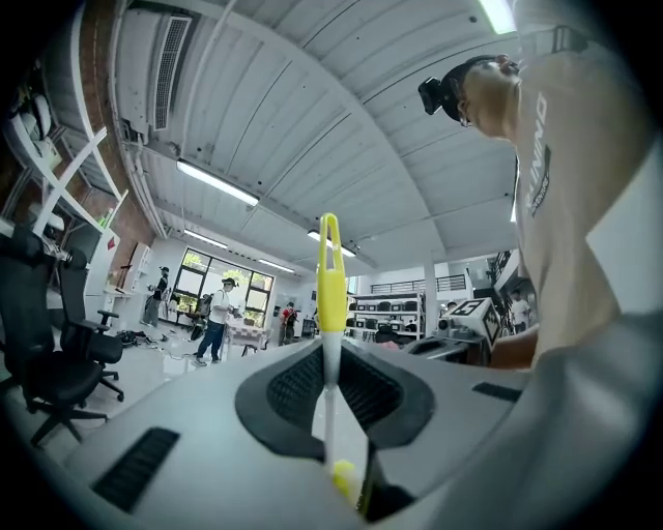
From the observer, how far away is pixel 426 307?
3.124 meters

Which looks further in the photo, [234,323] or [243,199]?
[234,323]

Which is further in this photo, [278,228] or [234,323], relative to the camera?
[278,228]

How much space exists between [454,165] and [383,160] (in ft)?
2.943

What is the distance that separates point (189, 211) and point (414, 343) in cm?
467.1

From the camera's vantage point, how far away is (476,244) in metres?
2.782

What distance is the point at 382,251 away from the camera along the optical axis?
12.368ft

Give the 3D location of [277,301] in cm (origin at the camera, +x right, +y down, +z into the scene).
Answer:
(-181.9, 134.1, 513.2)

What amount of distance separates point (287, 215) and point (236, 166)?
3.863 feet

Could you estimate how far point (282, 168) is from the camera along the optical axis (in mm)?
1909

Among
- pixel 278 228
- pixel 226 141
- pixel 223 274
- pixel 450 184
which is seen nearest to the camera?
pixel 226 141

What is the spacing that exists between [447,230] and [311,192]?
264.4cm

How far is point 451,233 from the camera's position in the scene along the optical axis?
267.7 centimetres

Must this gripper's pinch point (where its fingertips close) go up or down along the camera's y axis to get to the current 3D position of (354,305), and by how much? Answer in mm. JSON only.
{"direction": "down", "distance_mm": 1121}

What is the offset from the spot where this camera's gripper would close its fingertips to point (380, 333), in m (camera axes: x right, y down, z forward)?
(1.071, 1.467, 2.973)

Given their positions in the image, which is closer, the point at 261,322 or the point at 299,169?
the point at 299,169

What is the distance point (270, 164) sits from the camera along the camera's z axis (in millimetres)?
1845

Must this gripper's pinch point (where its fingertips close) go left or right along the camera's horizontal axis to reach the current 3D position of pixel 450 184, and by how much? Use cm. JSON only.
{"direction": "right", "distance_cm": 163.9}

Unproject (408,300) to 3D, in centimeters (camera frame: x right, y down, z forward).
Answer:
(176.6, 85.5, 325.2)

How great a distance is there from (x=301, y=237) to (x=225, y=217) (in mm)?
1856

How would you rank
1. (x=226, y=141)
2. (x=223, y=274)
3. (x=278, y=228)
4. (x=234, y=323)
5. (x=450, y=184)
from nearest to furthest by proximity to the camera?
(x=226, y=141) < (x=450, y=184) < (x=234, y=323) < (x=278, y=228) < (x=223, y=274)

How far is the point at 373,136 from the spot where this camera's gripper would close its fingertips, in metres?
1.706

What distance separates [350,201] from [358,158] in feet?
2.531

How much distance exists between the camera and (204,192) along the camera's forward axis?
7.657 feet

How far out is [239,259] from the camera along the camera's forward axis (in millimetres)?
5331

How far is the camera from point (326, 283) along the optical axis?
101mm

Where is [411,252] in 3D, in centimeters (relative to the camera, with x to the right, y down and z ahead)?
(201.8, -26.7, 360.5)
